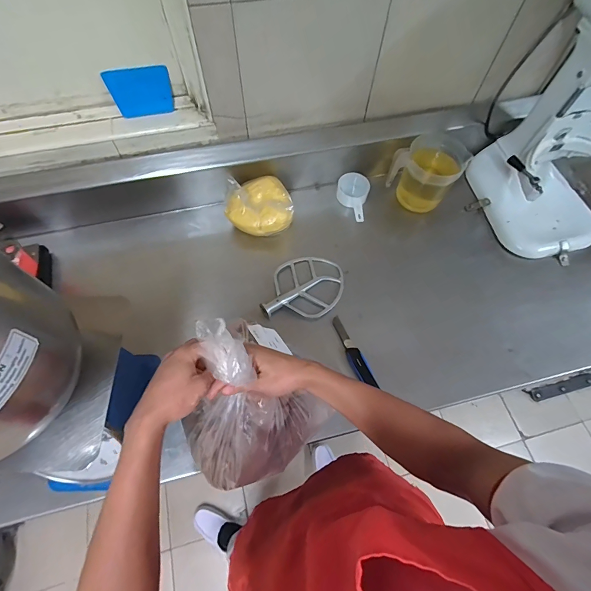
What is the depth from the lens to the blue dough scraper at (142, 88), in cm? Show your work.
Opposite edges: (109, 93), (171, 84)
True span parallel to the image plane ≈ 13.6 cm
Span in pixels = √((171 - 109)² + (93 - 84)²) = 63 px
Focal length ≈ 330 px
Depth = focal length · true span / span in pixels = 330 · 13.6 / 63 = 71.2 cm
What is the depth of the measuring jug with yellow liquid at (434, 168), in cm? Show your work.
Opposite edges: (453, 136), (400, 204)
True span parallel to the image plane ≈ 22.9 cm
Span in pixels = √((453 - 400)² + (204 - 136)²) = 86 px
Depth = focal length · true span / span in pixels = 330 · 22.9 / 86 = 87.9 cm
